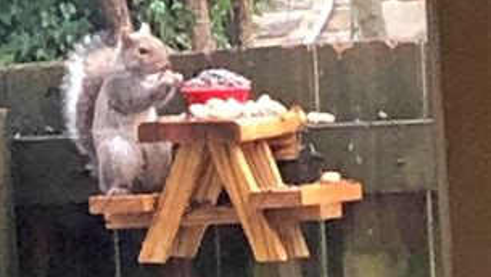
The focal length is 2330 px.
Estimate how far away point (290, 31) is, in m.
3.128
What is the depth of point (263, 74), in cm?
313.5
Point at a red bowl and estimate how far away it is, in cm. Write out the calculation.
Position in the image: (214, 92)
Edges: (182, 92), (250, 90)
Span in pixels = √((250 - 182)² + (92 - 90)²) = 68 px
Physical span ≈ 9.1 cm
Distance = focal length × physical span / span in pixels = 2330 × 9.1 / 68 = 311.8 cm
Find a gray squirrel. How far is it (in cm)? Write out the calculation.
Position in the image: (119, 108)
Edges: (119, 33), (124, 192)
Span in pixels = √((124 - 119)² + (192 - 33)²) = 159 px
Physical span ≈ 21.6 cm
Distance = focal length × physical span / span in pixels = 2330 × 21.6 / 159 = 316.5 cm
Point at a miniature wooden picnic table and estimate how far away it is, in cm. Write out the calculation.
Position in the image: (239, 179)
Edges: (90, 202), (358, 182)
Span in pixels = √((358 - 90)² + (202 - 182)²) = 269 px
Physical span ≈ 35.9 cm
Distance = focal length × physical span / span in pixels = 2330 × 35.9 / 269 = 311.0 cm
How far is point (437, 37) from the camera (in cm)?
232.7
